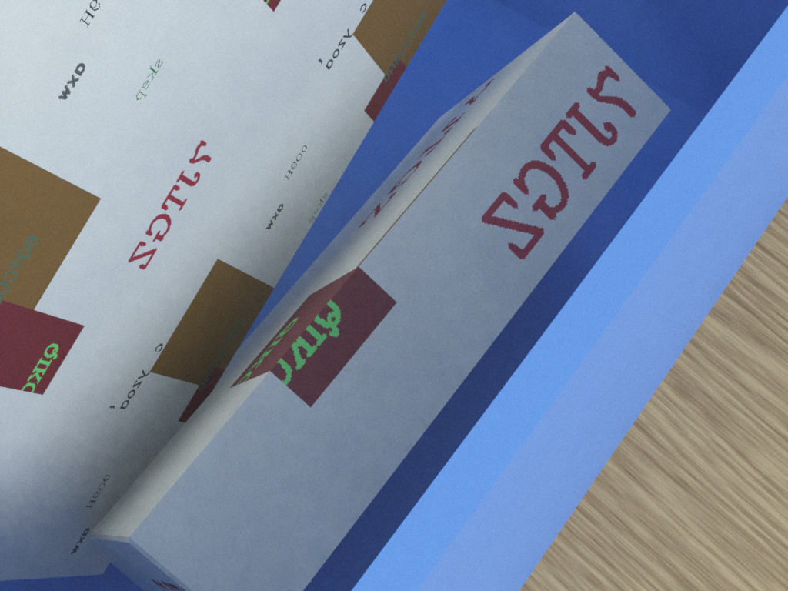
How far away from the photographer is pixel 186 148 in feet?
0.822

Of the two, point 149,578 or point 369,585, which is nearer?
point 369,585

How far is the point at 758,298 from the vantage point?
1.232ft

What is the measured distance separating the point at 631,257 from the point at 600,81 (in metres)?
0.127

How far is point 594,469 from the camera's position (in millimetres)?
325

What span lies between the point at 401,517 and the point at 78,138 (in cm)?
16.5

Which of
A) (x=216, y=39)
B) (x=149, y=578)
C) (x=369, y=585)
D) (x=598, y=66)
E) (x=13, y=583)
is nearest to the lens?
(x=369, y=585)

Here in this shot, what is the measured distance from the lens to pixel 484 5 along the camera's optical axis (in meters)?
0.429

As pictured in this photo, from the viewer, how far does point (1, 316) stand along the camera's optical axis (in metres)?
0.226

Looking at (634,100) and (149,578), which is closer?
(149,578)

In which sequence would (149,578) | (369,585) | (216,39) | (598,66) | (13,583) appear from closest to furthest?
1. (369,585)
2. (216,39)
3. (149,578)
4. (598,66)
5. (13,583)

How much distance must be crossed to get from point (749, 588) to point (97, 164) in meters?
0.218

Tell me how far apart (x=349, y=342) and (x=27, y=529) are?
87 millimetres

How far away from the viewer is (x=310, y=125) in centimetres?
29.1

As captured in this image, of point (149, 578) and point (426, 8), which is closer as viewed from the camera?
point (149, 578)

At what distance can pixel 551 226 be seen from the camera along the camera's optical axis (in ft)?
0.954

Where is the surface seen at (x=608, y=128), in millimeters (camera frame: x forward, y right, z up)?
(302, 55, 43)

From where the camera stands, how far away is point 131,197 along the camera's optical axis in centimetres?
24.2

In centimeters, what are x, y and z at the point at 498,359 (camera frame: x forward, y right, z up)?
(36.3, 3.2, -2.0)

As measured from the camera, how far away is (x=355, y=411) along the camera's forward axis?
10.40 inches

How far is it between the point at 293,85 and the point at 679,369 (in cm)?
16.0

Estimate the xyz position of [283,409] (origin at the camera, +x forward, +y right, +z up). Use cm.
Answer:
(25.8, -2.4, -2.5)

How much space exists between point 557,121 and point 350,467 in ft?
0.336
